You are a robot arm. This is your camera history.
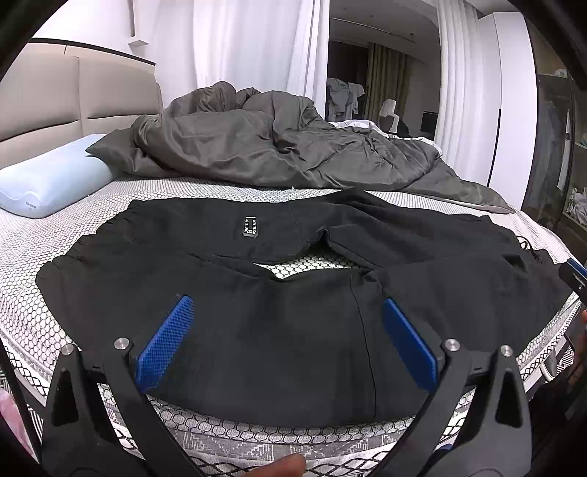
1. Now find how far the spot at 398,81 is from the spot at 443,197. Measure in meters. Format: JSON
{"estimate_m": 4.429}
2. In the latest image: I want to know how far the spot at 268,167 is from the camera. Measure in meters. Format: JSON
{"estimate_m": 0.540}
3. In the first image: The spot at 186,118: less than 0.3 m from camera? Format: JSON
{"estimate": false}
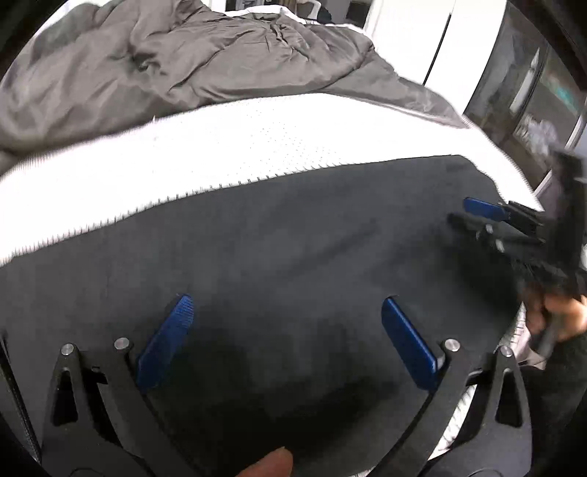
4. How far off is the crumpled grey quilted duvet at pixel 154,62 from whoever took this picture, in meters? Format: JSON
{"estimate_m": 0.291}
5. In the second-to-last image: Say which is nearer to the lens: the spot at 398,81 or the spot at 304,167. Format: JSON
{"estimate": "spot at 304,167"}
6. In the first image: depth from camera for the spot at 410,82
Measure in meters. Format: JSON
{"estimate_m": 3.213}
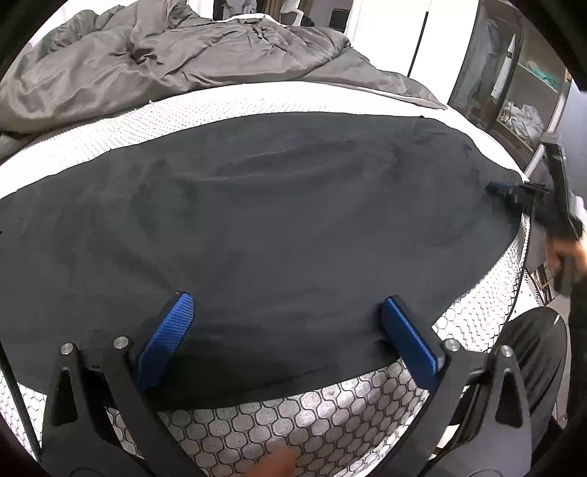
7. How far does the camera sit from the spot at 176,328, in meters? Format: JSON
{"estimate_m": 0.089}
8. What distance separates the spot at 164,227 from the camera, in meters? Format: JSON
{"estimate_m": 0.133}
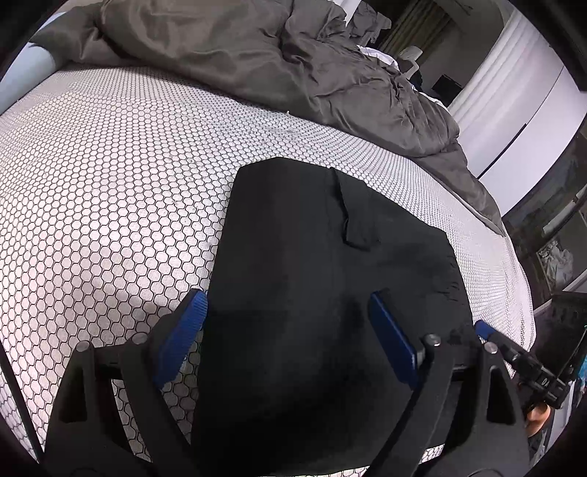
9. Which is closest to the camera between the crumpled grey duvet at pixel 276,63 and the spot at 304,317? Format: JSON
{"estimate": "spot at 304,317"}
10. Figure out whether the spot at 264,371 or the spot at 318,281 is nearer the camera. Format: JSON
{"estimate": "spot at 264,371"}
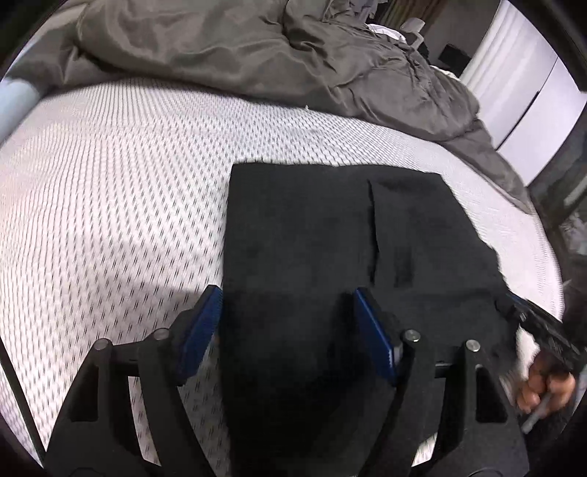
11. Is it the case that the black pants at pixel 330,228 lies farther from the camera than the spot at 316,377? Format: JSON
{"estimate": true}
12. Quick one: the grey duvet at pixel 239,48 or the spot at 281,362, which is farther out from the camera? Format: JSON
{"estimate": "grey duvet at pixel 239,48"}
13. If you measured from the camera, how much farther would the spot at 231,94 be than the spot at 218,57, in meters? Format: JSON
{"estimate_m": 0.052}
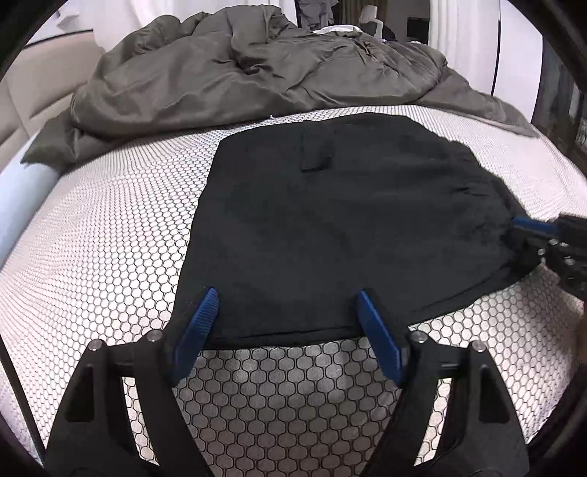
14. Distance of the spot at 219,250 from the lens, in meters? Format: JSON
{"estimate_m": 0.155}
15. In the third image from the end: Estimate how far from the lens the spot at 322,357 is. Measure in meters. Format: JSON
{"estimate_m": 0.102}
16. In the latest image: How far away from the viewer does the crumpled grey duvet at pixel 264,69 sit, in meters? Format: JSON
{"estimate_m": 0.350}
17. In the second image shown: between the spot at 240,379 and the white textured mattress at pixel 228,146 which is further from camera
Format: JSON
{"estimate": "white textured mattress at pixel 228,146"}
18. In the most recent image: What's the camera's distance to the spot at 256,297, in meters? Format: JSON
{"estimate_m": 0.131}
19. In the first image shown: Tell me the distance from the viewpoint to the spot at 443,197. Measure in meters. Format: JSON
{"estimate_m": 0.553}
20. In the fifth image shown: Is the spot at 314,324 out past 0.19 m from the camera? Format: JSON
{"estimate": false}
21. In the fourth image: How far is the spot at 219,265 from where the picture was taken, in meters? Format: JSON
{"estimate_m": 0.127}
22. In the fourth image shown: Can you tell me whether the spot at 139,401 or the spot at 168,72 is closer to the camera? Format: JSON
{"estimate": "spot at 139,401"}
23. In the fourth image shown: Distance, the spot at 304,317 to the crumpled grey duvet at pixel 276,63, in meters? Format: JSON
{"estimate_m": 0.397}
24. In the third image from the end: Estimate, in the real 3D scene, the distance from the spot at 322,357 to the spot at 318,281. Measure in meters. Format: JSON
{"estimate_m": 0.042}
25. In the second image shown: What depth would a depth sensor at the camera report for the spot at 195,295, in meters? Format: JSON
{"estimate_m": 0.155}
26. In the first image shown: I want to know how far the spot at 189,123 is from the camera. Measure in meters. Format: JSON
{"estimate_m": 0.574}
